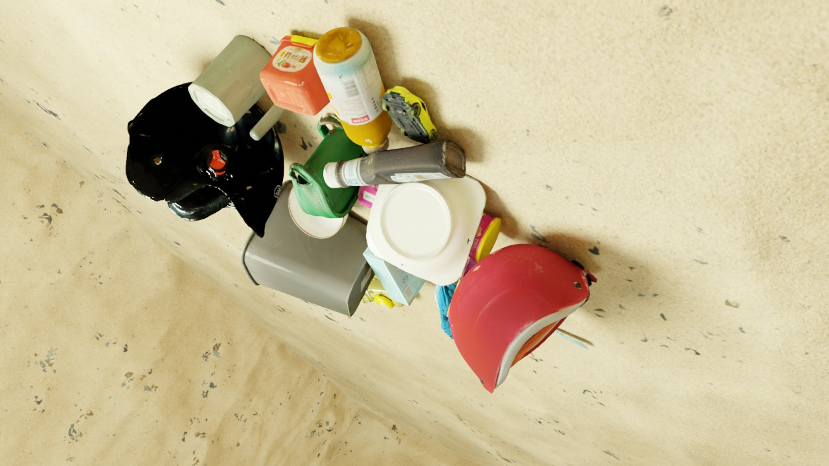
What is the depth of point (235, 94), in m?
0.81
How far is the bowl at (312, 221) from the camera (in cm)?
107.7
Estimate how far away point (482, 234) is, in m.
0.85
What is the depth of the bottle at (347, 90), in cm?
73.9
